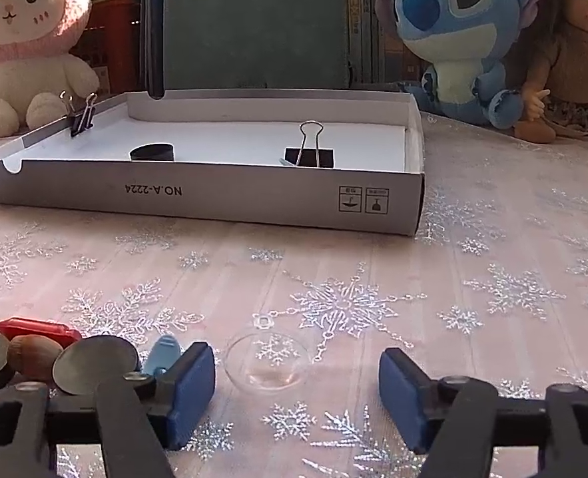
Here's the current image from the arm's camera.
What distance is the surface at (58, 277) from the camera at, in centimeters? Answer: 23.4 cm.
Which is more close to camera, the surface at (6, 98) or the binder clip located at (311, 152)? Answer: The binder clip located at (311, 152).
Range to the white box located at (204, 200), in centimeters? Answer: 27.7 cm.
